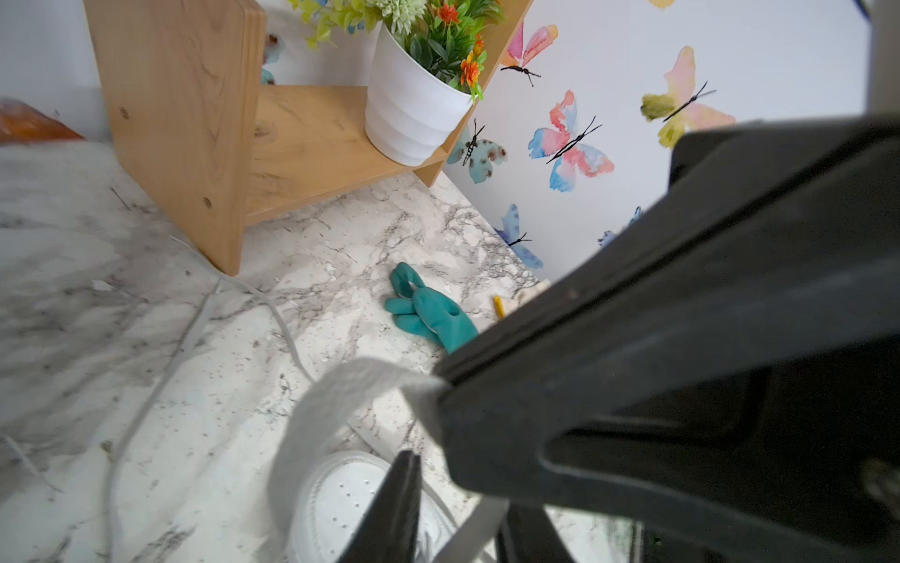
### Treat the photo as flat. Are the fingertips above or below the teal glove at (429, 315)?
Below.

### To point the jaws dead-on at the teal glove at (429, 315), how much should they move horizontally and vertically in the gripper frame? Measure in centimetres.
Left by 2.8 centimetres, down by 10.4 centimetres.

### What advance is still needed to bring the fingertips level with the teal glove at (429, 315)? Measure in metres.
0.249 metres.

